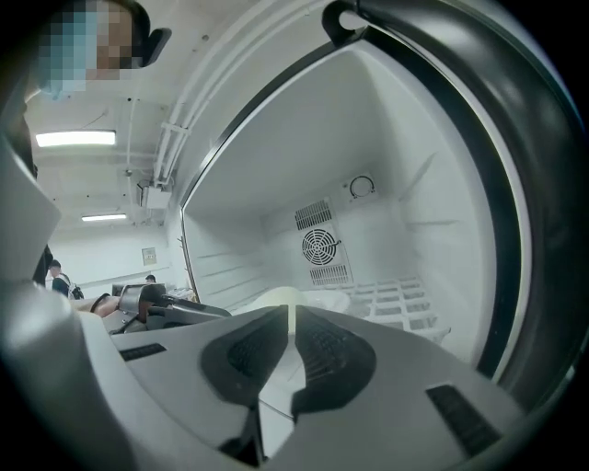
Input: Measured side to side, is the fan grille at [320, 246] larger than 4 cm?
(A) Yes
(B) No
Output: A
